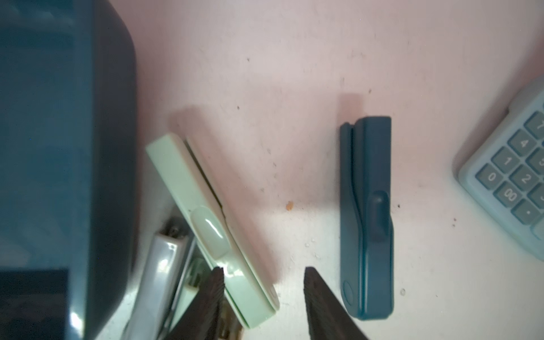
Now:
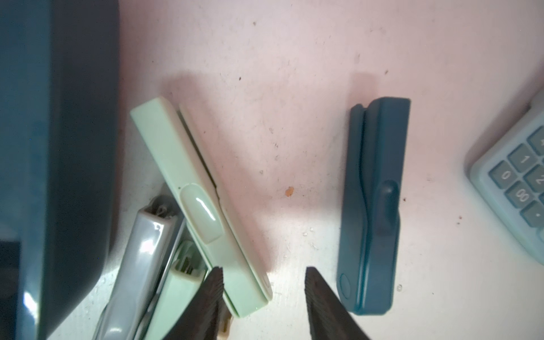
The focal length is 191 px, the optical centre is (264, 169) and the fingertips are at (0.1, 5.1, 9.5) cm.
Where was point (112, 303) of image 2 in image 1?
[133, 320]
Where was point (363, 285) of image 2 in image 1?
[364, 290]
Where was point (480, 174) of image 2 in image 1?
[467, 177]
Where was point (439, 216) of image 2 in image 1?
[433, 220]
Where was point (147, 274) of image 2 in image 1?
[163, 291]
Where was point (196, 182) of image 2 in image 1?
[204, 205]
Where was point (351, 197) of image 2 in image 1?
[346, 207]
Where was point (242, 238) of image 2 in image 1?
[247, 252]
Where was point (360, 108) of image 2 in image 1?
[348, 125]
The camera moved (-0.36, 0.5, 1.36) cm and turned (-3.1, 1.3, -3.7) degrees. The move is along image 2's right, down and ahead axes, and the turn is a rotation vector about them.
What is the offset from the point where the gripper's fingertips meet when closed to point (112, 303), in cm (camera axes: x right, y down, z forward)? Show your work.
Same point in image 1: (133, 320)
Lens distortion: small
Corrected for the turn = (133, 320) rotated by (3.1, -1.3, 3.7) degrees = (123, 298)
Parallax in x = 123 - 112 = 11 px
Pixels from centre = 123 - 264 = -141 px
Depth = (focal length × move right - pixels from centre × move ahead) / parallax = (191 × (-0.36) - (-141) × 1.36) / 11 = (-68.76 - (-191.76)) / 11 = 123 / 11 = 11.2 cm
Right of the camera ≈ -8.9 cm
Down from the camera ≈ 7.3 cm
From the fingertips = (right, down, depth) - fingertips = (-8.9, 7.3, 11.2) - (0.1, 5.1, 9.5) = (-9.0, 2.2, 1.7) cm
Between the fingers? no
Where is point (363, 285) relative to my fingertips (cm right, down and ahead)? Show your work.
Same point in image 1: (364, 290)
Lens distortion: small
Corrected for the turn = (364, 290) rotated by (3.1, -1.3, 3.7) degrees = (348, 281)
Parallax in x = 348 - 363 = -15 px
Pixels from centre = 348 - 264 = 84 px
Depth = (focal length × move right - pixels from centre × move ahead) / parallax = (191 × (-0.36) - 84 × 1.36) / (-15) = (-68.76 - 114.24) / (-15) = -183 / (-15) = 12.2 cm
Right of the camera ≈ 6.3 cm
Down from the camera ≈ 6.9 cm
From the fingertips = (right, down, depth) - fingertips = (6.3, 6.9, 12.2) - (0.1, 5.1, 9.5) = (6.2, 1.8, 2.7) cm
Between the fingers? no
